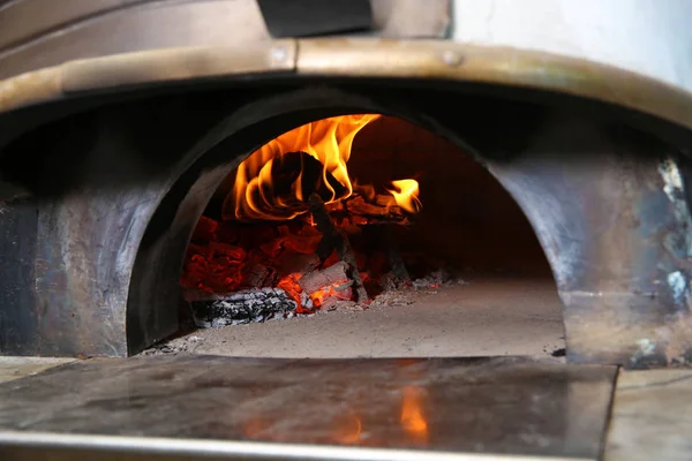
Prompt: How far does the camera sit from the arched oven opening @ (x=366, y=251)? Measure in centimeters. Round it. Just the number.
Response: 131

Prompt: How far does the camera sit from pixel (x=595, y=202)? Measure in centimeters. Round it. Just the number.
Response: 82

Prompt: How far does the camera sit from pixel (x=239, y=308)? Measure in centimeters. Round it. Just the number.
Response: 109

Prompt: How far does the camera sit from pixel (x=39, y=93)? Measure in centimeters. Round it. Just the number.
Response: 79

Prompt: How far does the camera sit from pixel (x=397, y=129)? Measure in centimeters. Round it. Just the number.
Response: 154

